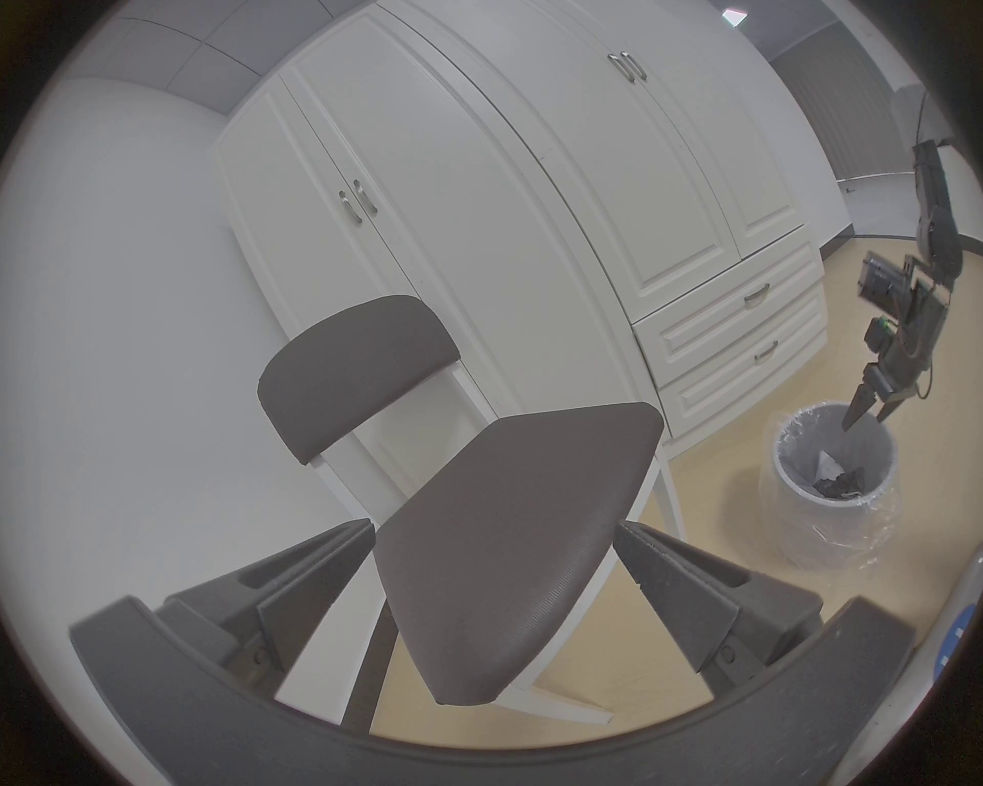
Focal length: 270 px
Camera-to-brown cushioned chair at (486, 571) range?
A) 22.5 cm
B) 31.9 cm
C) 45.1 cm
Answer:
A) 22.5 cm
